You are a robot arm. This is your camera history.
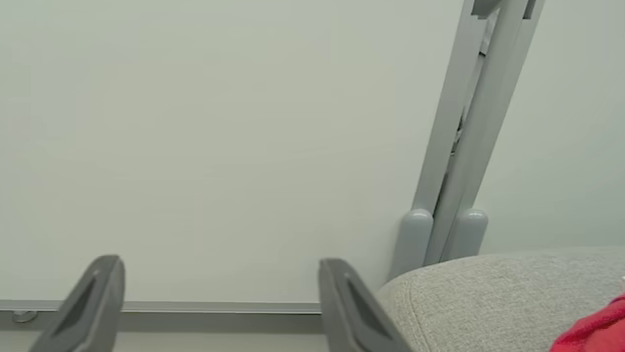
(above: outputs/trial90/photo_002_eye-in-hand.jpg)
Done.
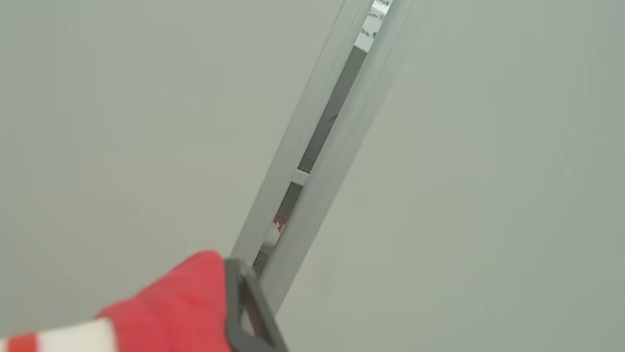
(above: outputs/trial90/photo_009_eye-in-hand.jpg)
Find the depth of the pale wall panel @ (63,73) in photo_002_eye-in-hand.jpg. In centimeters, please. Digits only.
50.1

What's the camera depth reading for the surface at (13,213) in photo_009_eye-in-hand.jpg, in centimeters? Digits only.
47.5

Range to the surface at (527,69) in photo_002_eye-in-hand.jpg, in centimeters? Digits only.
60.0

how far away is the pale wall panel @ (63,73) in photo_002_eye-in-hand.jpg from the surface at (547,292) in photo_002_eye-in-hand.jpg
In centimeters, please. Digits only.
48.4

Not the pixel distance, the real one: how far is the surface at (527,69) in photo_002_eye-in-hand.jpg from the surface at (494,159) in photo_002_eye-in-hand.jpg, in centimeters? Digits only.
10.5

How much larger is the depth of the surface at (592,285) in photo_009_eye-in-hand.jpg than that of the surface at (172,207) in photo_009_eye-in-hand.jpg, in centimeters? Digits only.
20.0

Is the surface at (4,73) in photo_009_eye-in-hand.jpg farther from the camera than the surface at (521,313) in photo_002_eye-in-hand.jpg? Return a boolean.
True

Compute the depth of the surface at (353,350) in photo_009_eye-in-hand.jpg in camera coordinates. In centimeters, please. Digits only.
64.0

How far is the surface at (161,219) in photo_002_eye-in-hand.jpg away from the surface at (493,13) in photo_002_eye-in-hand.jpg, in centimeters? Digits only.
43.3

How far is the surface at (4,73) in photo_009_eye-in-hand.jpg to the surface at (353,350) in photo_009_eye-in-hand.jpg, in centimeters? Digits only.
52.8

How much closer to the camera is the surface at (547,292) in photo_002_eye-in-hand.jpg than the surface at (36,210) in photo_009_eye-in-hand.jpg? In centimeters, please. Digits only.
14.6

